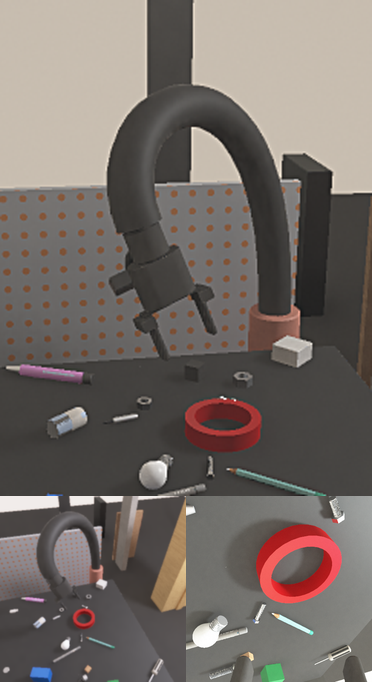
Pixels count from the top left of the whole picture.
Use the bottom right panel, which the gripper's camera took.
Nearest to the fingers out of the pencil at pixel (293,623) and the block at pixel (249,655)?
The pencil.

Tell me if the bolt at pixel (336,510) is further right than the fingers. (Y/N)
Y.

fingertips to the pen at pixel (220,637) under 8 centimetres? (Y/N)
N.

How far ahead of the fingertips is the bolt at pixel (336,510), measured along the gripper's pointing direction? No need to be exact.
Approximately 13 centimetres.

